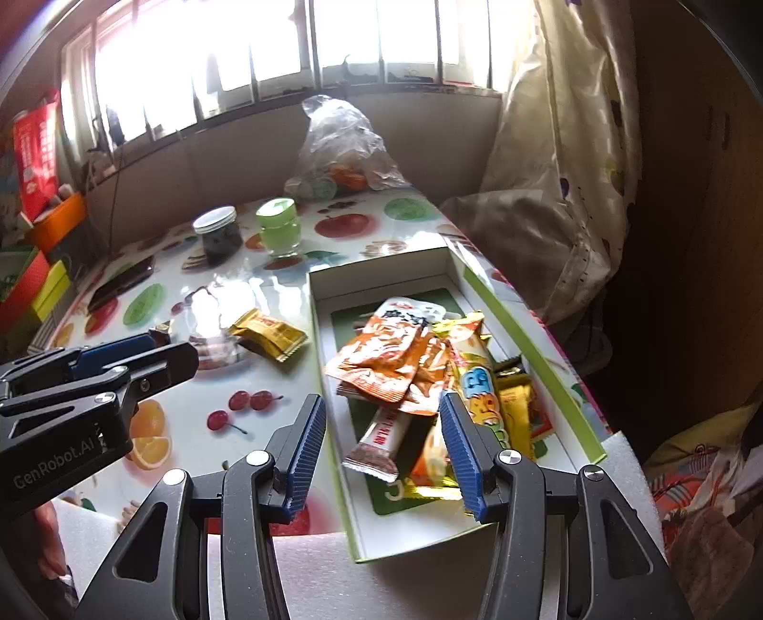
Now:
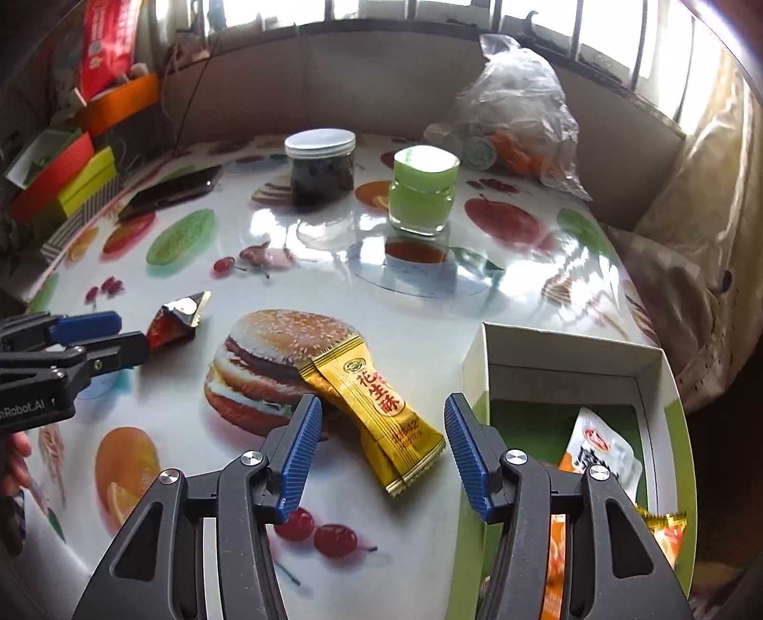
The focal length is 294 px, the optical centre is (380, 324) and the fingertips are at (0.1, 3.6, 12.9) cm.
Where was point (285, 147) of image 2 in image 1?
[194, 228]
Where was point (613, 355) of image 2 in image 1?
[413, 263]
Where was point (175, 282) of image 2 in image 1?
[149, 326]
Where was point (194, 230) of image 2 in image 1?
[151, 297]
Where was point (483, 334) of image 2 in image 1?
[308, 278]
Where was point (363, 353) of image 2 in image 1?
[258, 312]
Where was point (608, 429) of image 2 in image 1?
[416, 301]
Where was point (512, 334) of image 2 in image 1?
[328, 272]
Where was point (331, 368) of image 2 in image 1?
[243, 323]
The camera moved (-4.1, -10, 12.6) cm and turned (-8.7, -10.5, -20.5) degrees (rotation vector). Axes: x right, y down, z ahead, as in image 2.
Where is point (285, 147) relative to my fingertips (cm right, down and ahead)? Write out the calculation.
In image 1: (194, 228)
Lens distortion: too large to triangulate
Depth by eye ≈ 23.4 cm
Right of the camera ≈ -9.1 cm
Down from the camera ≈ -17.0 cm
From the fingertips = (right, down, depth) − fingertips = (-9.1, -17.0, 23.4) − (0.1, 3.6, 12.9) = (-9.2, -20.6, 10.5) cm
Between the fingers? no
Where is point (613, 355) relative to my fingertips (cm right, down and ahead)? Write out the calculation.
In image 1: (413, 263)
Lens distortion: too large to triangulate
Depth by eye ≈ 14.1 cm
Right of the camera ≈ 14.6 cm
Down from the camera ≈ 1.9 cm
From the fingertips = (right, down, depth) − fingertips = (14.6, 1.9, 14.1) − (0.1, 3.6, 12.9) = (14.5, -1.7, 1.2) cm
Between the fingers? no
